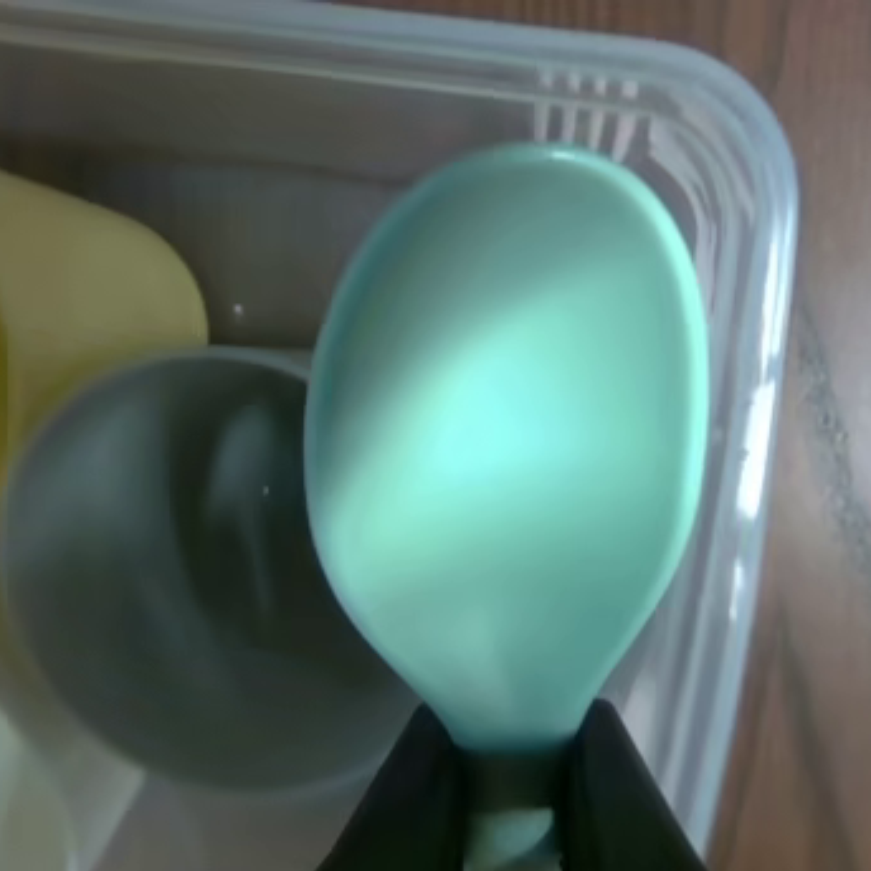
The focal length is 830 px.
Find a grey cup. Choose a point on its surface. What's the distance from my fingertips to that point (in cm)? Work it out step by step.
Where the fingertips would meet: pixel (490, 748), depth ≈ 9.5 cm
Grey cup: pixel (186, 634), depth ≈ 15.5 cm
Forward = object depth − fingertip depth = 15.5 − 9.5 = 6.0 cm
Right of the fingertips ≈ -5.8 cm
Down from the fingertips ≈ 0.0 cm
Distance = √(forward² + right² + down²) = √(6.0² + (-5.8)² + 0.0²) = 8.3 cm
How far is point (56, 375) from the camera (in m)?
0.14
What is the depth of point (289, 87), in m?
0.20
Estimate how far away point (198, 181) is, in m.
0.20
